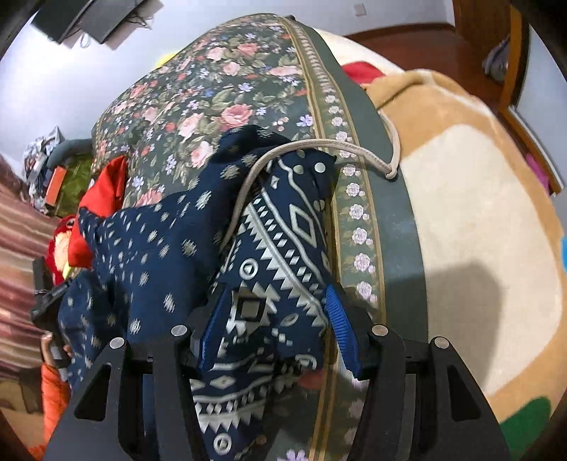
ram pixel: no ram visible
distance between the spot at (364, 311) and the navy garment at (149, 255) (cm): 15.8
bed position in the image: (386, 199)
